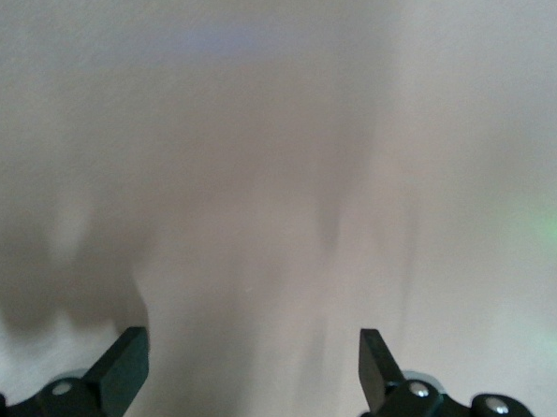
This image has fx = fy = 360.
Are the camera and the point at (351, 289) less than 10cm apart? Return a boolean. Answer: False
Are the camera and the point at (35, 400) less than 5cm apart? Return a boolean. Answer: False
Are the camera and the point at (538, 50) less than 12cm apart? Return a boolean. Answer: False
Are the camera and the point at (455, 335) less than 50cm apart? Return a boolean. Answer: True
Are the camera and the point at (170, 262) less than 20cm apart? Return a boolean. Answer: True
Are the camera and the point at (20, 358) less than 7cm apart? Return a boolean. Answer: False
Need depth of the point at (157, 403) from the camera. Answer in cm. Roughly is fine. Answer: Somewhere near 16cm.
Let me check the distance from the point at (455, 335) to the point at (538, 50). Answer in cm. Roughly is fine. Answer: Best guess: 20cm.
